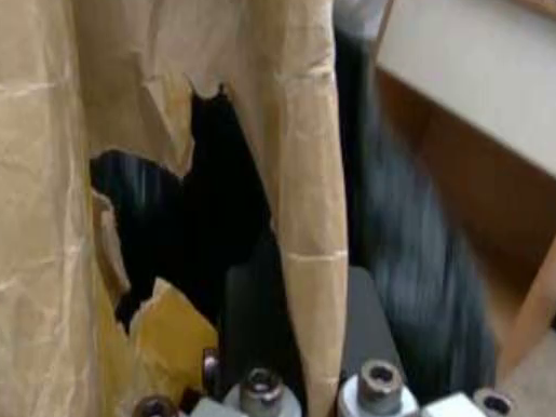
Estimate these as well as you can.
> How far away from the viewer does the spot at pixel 548,106 sit in cm? Just the number.
81
> Let me know the depth of the spot at pixel 445,71. Answer in cm. Just the number.
90
> I need to know: is the spot at pixel 477,46 over 150 centimeters from the camera? Reply YES or NO.
NO.
> Could you estimate how far the spot at pixel 421,24 is from the camera in cm? Just the number.
92
> closer one? the spot at pixel 446,170 / the spot at pixel 478,78
spot at pixel 478,78
> Estimate depth: the spot at pixel 553,77. Answer in cm. Just the number.
80
> I'm wondering how far the spot at pixel 446,170 is from the spot at pixel 478,78. Answer in cm. Just the number.
37
